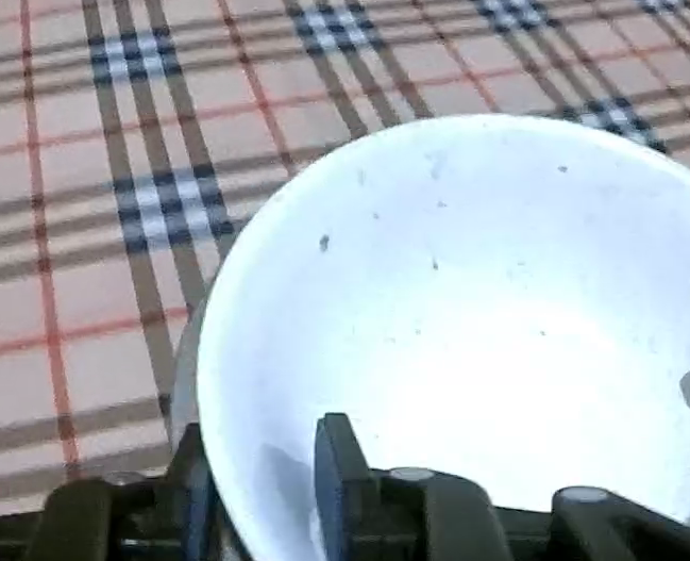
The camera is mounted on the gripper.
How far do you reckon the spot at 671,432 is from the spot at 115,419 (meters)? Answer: about 0.164 meters
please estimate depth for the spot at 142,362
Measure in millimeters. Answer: about 252 millimeters
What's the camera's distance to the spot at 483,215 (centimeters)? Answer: about 20.8 centimeters
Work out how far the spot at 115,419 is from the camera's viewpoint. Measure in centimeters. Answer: about 23.7 centimeters
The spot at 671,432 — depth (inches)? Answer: about 7.7 inches
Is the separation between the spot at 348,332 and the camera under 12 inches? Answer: yes
